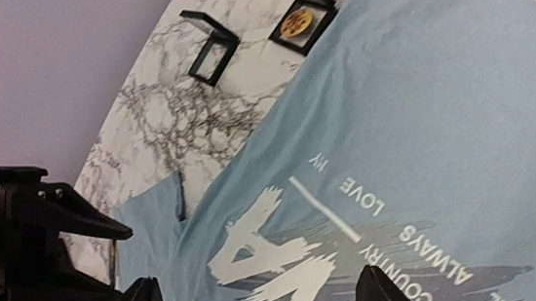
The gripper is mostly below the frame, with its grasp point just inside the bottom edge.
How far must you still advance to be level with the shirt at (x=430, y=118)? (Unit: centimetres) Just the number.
16.7

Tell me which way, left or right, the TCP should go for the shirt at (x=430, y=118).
right

